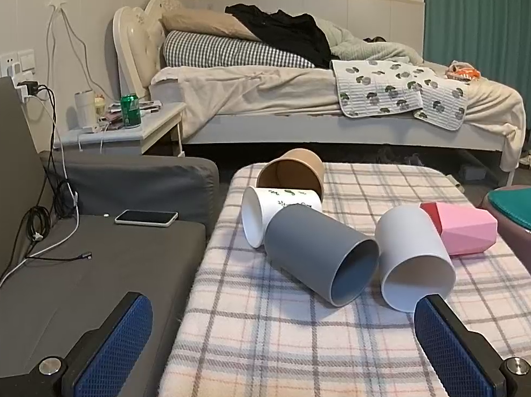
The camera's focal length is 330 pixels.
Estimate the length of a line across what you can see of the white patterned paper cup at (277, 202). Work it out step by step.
Physical size ~ 8.6 cm
Endpoints: (242, 224), (301, 189)
Size in the image = sqrt((301 - 242)**2 + (224 - 189)**2) = 69 px
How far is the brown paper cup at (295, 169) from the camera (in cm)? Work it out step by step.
Physical size ~ 7.5 cm
Endpoints: (266, 165), (324, 174)
Size in the image = sqrt((324 - 266)**2 + (174 - 165)**2) = 59 px
Distance from the camera = focal length * physical size / size in the image = 330 * 7.5 / 59 = 41.9 cm
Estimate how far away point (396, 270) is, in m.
0.311
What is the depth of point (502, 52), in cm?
263.6
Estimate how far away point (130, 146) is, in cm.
100.4
